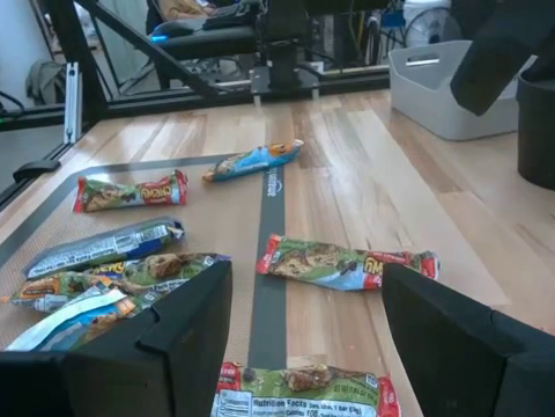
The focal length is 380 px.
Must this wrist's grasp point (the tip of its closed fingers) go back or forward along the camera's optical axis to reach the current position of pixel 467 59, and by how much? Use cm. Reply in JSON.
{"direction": "forward", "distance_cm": 9.7}

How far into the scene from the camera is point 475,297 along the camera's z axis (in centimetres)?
27.1

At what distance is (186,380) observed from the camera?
0.067 metres

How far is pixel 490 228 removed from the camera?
33.5 cm

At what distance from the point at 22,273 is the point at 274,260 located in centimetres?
23.5

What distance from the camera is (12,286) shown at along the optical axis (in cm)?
32.6

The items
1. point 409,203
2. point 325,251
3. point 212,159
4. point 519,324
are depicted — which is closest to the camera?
point 519,324

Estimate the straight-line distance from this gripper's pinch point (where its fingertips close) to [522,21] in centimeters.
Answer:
17.8

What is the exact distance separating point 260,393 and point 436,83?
593 mm

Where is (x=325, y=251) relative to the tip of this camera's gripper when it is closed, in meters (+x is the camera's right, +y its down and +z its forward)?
(0.029, 0.015, 0.185)

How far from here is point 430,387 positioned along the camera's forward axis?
8.1 cm

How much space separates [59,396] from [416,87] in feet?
1.873

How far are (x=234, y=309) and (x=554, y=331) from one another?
0.214 metres

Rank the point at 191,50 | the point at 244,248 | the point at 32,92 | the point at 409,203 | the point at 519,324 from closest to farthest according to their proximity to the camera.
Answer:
the point at 519,324
the point at 244,248
the point at 409,203
the point at 191,50
the point at 32,92

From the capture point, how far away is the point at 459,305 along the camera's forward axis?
0.077m

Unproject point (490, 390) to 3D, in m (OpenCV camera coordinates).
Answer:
(0.036, 0.030, 0.063)

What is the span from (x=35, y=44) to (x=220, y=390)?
4.321 m

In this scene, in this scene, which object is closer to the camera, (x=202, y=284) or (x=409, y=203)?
(x=202, y=284)

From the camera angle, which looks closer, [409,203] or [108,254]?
[108,254]

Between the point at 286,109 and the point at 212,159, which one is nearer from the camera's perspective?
the point at 212,159

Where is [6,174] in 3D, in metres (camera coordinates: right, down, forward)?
(-0.407, -0.051, 0.553)

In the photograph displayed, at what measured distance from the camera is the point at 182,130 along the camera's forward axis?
62.7 cm

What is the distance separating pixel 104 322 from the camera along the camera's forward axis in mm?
247

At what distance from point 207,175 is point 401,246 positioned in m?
0.241

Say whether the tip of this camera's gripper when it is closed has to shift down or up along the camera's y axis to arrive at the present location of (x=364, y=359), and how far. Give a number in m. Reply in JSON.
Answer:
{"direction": "down", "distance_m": 0.076}

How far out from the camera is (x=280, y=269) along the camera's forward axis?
0.975 feet

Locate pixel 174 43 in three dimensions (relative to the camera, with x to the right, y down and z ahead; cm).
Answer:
(-29.6, -47.1, 106.6)
